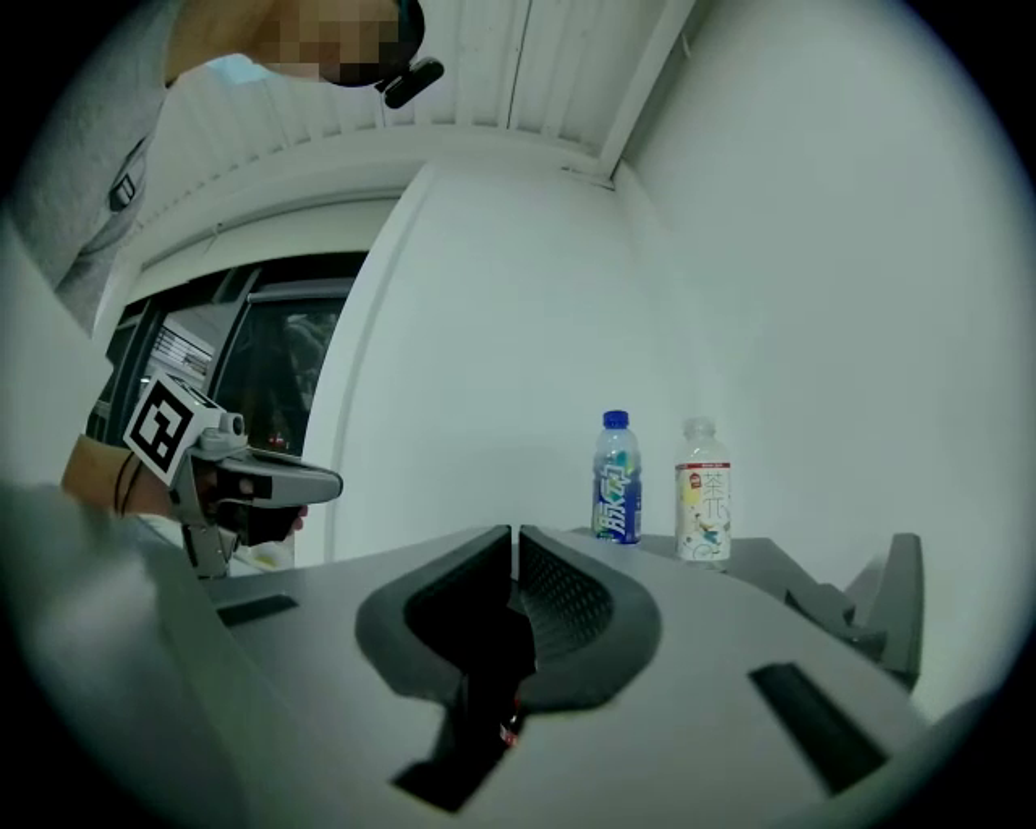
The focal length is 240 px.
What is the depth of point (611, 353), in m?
0.71
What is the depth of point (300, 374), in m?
0.81
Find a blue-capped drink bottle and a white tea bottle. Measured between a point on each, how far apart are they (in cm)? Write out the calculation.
Blue-capped drink bottle: at (614, 478), depth ≈ 31.2 cm
White tea bottle: at (703, 494), depth ≈ 22.3 cm
Offset across the image ≈ 7.3 cm
Depth offset = 31.2 - 22.3 = 8.9 cm
Total distance = √(offset across the image² + depth offset²) = √(7.3² + 8.9²) = 11.5 cm
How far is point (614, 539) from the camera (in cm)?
29.0
